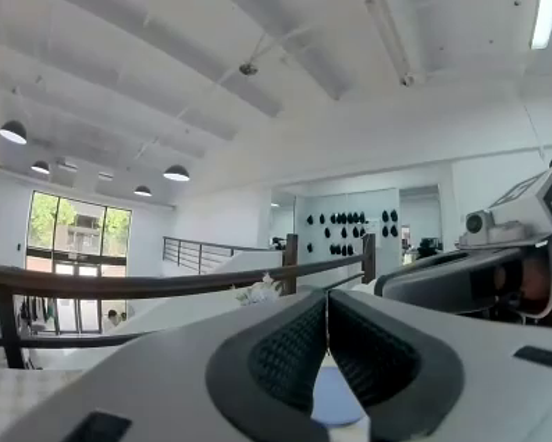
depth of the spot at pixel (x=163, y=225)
7095 millimeters
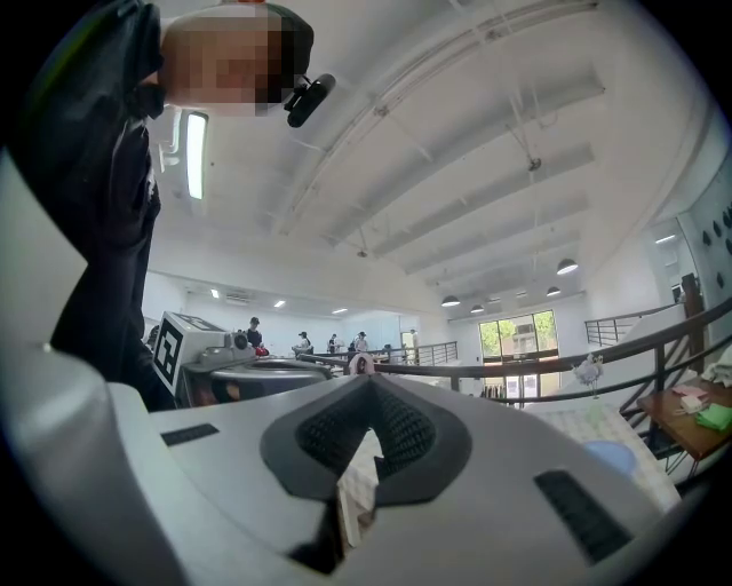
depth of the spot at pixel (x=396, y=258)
5167 millimeters
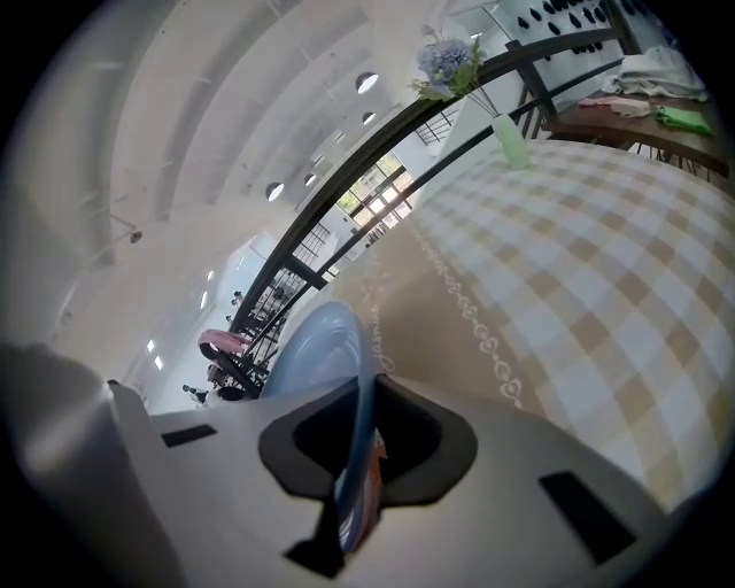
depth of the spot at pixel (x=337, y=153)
5085 millimeters
